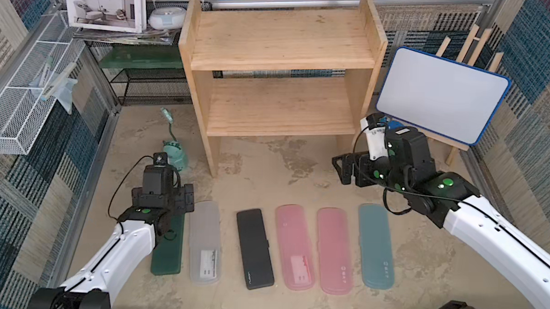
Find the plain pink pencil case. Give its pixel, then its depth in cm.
(335, 260), 87.6 cm
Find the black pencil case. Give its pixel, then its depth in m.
(255, 245), 0.885 m
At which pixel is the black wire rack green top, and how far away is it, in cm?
(140, 75), 117.1 cm
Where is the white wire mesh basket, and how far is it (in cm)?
(11, 127), 71.2 cm
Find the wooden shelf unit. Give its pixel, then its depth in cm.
(249, 72), 118.5 cm
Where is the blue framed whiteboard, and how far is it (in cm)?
(415, 79), 96.9 cm
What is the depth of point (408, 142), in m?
0.578
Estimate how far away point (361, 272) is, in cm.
86.0
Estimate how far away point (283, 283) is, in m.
0.847
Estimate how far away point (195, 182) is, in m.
1.024
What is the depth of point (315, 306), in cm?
81.2
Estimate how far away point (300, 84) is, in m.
0.972
